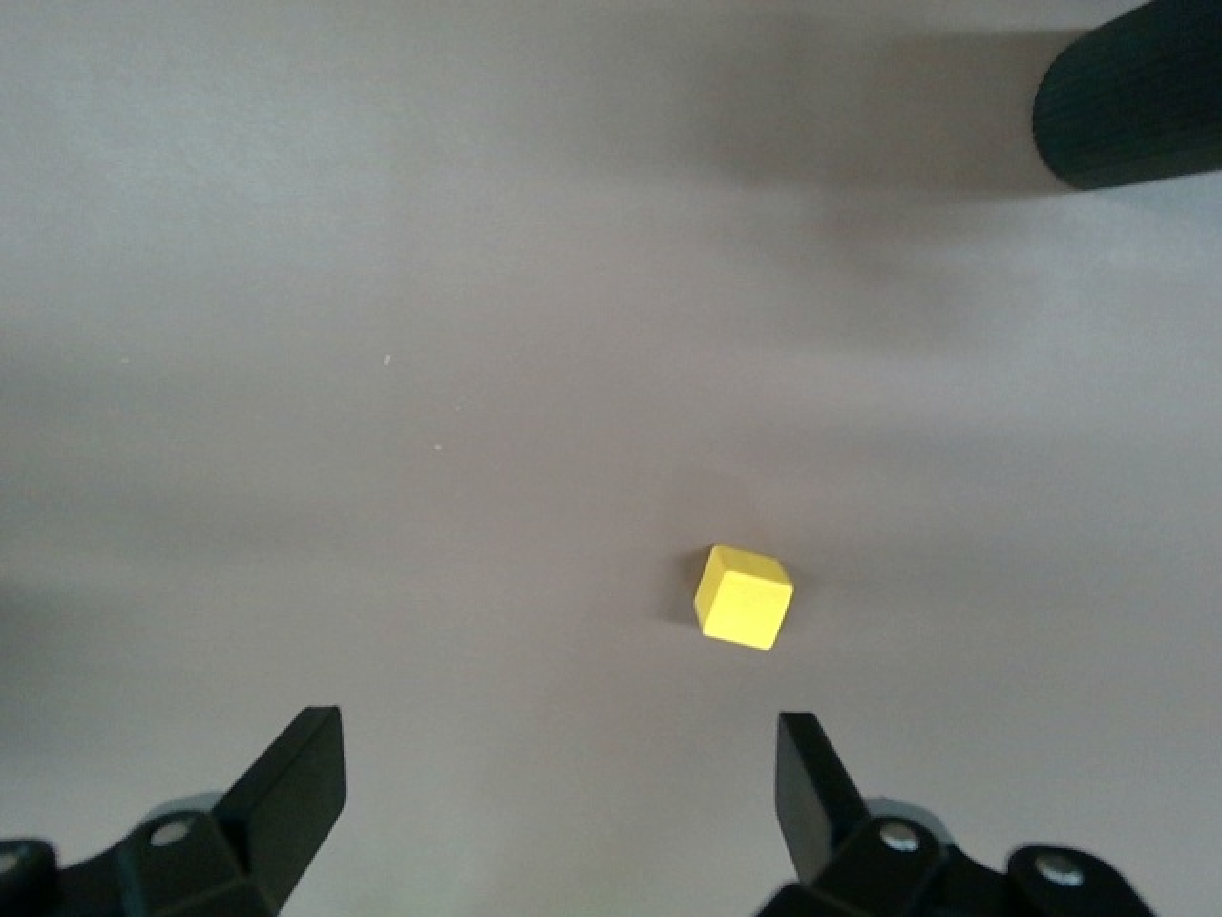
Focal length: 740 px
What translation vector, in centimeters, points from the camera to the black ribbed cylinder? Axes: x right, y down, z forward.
(25.5, -18.1, 36.2)
